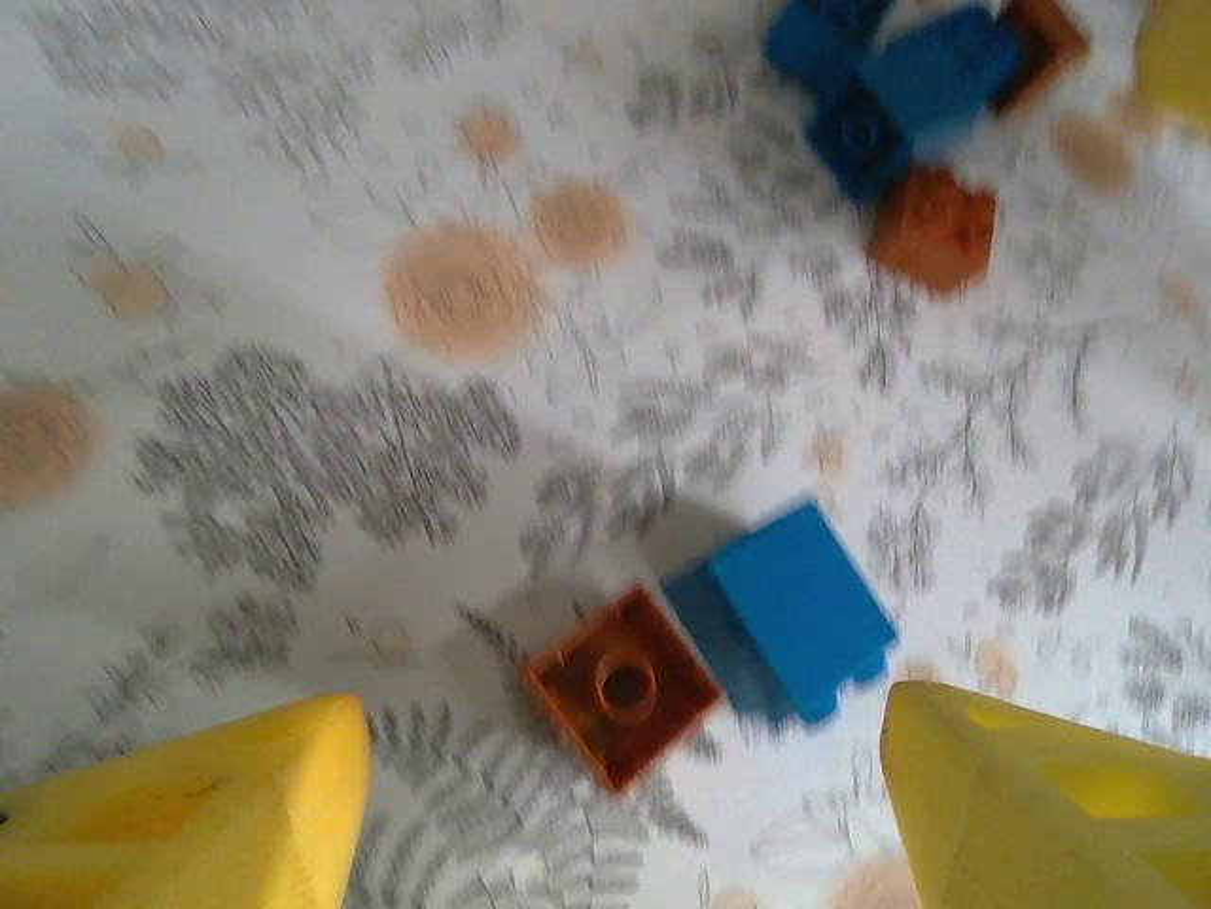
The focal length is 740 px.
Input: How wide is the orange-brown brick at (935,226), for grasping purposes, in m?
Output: approximately 0.036 metres
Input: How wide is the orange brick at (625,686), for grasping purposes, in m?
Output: approximately 0.031 metres
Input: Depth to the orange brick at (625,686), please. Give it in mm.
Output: approximately 157 millimetres
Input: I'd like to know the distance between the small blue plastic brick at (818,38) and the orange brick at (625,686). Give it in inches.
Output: approximately 8.5 inches
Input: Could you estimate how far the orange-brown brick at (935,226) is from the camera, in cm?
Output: approximately 22.3 centimetres
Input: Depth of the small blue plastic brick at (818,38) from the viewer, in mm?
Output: approximately 242 millimetres
